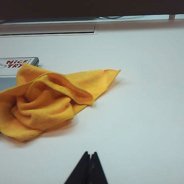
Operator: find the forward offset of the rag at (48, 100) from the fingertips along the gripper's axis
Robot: 172 millimeters.
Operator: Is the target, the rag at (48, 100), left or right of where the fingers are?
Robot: Left.
